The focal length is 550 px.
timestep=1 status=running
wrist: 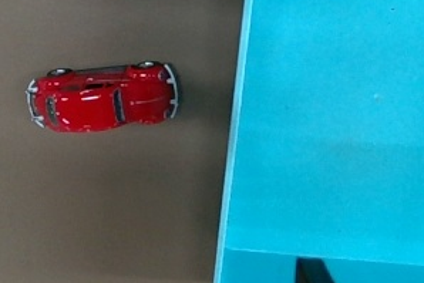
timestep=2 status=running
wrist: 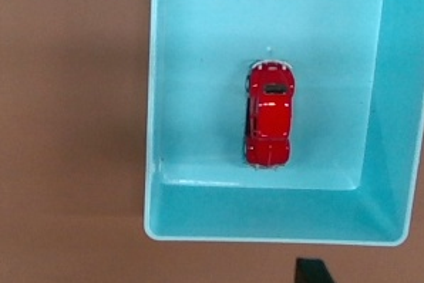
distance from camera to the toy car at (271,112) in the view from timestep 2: 51 centimetres.
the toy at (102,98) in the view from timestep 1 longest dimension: 12 centimetres.
